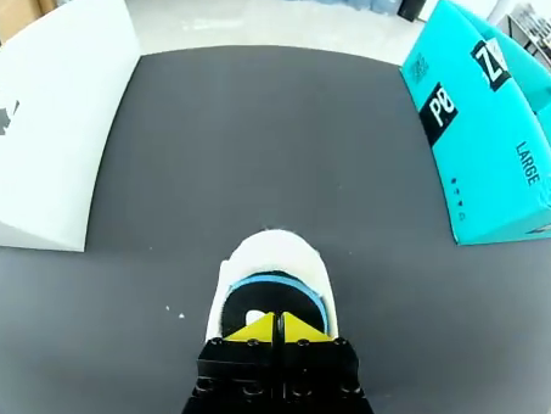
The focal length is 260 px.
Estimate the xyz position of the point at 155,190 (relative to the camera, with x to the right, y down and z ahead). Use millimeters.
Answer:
(-123, -18, 243)

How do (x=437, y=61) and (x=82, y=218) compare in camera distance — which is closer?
(x=82, y=218)

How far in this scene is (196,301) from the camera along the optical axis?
0.684 ft

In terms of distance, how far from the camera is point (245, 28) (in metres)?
1.53

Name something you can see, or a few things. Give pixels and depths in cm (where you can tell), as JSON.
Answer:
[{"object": "white shoebox", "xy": [24, 143]}, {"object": "dark insole", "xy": [271, 294], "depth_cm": 11.7}, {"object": "shoe", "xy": [269, 255]}]

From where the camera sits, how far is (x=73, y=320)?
0.614 ft

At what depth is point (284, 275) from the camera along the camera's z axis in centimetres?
11.7

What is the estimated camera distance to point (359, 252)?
0.23m

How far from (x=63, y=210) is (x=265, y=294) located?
0.677 feet

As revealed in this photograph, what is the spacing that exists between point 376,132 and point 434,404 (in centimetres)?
32.8

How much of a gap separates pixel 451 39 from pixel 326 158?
0.23 m

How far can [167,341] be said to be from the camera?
193mm

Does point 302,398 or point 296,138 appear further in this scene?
point 296,138

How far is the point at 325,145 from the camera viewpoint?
273 mm

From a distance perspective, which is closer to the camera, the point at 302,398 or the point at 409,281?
the point at 302,398

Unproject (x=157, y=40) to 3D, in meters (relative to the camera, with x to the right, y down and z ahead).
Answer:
(-0.869, -1.239, 1.468)

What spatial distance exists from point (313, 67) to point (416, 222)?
0.24m

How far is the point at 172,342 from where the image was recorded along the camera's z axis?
19.3 cm
